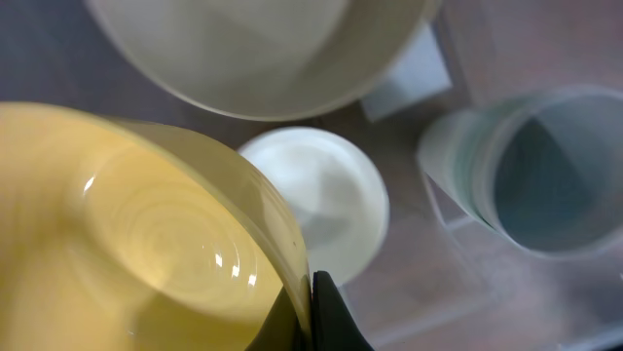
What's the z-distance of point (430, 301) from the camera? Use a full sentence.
In this image, the depth of point (430, 301) is roughly 29.7 cm.
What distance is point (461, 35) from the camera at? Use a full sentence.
The camera depth at point (461, 35) is 24.9 cm.
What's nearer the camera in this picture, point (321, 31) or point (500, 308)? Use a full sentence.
When point (321, 31) and point (500, 308) are compared by distance to the camera, the closer is point (321, 31).
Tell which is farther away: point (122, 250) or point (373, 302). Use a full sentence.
Of point (122, 250) and point (373, 302), the one with the larger depth is point (373, 302).
